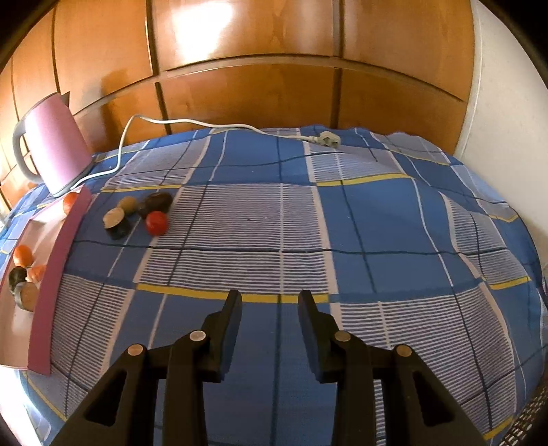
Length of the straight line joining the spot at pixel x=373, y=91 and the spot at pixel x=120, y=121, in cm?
The distance is about 60.7 cm.
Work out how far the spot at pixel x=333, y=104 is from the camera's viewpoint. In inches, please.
I'd estimate 14.4 in.
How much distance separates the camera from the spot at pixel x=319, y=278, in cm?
The depth is 16.3 cm.
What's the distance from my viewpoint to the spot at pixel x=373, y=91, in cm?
The spot at pixel x=373, y=91 sits about 32.7 cm away.
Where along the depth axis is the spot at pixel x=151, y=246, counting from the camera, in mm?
About 191 mm.
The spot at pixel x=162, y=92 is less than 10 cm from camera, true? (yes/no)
no
